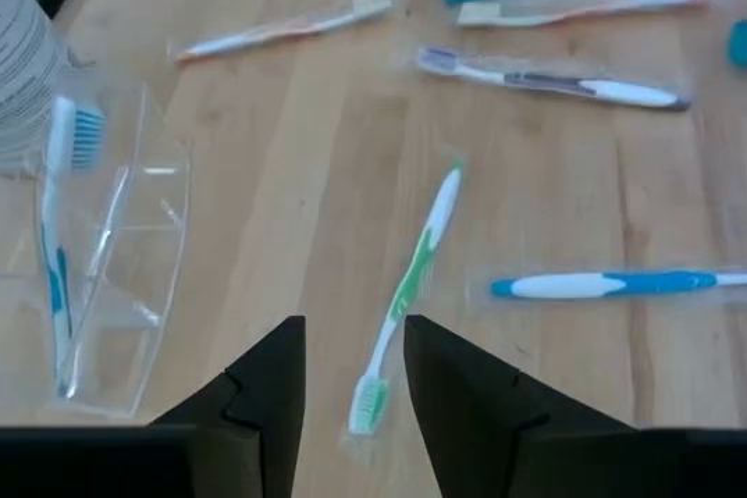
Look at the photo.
<question>If the toothbrushing station is the target, which direction of camera turn would correct the aim, right or left?</question>
<answer>Left</answer>
<question>Measuring the gap starting at the toothbrushing station and ending at the gripper, which direction would the ruler point, from the camera's view, left or right?</question>
<answer>Right</answer>
